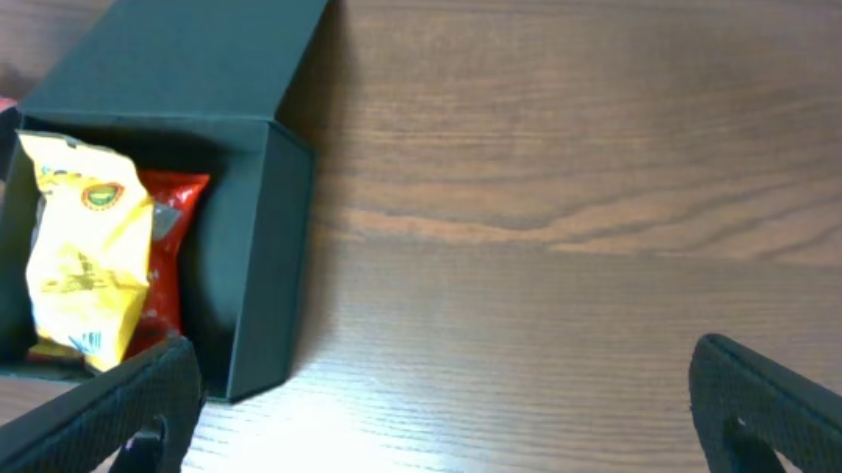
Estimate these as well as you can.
Which way, left or right, should a helper shove the packet @ (86, 269), as seen by the camera, so the gap between it and the gripper grows?
Left

When the packet @ (86, 269) is dragged toward the photo's centre, which side of it leads, right or left?
Right

